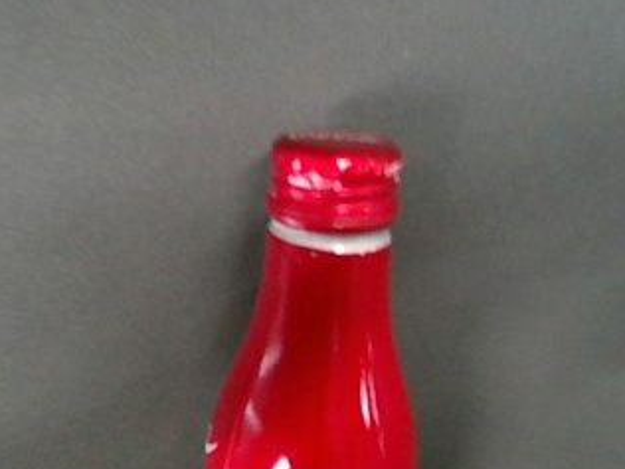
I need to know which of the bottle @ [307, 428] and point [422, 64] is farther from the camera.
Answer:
point [422, 64]
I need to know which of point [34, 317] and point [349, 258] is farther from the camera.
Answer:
point [34, 317]
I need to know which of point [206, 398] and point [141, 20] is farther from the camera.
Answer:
point [206, 398]
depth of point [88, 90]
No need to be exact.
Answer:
0.18 metres
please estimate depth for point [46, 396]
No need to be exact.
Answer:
0.20 metres
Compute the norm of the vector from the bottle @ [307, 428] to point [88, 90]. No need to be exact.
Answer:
0.09 metres
